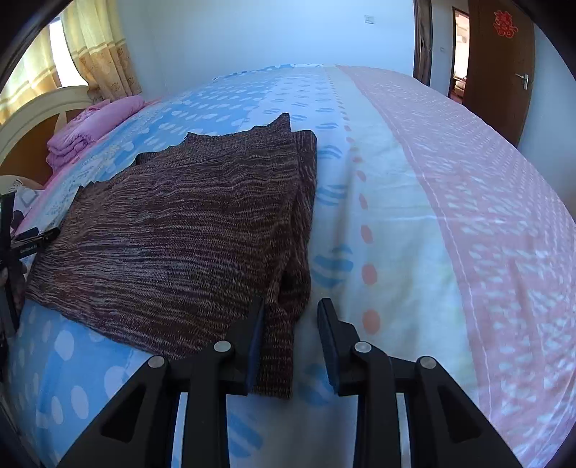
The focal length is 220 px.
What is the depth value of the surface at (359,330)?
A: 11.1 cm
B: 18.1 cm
A
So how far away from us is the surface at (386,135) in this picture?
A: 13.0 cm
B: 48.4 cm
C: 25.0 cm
C
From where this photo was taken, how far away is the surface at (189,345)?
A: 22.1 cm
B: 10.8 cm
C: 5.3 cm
B
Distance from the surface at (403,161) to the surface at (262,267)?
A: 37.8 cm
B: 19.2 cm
B
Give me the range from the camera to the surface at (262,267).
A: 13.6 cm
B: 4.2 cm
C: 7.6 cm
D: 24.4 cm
A
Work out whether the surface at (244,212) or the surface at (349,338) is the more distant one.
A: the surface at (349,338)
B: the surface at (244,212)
B
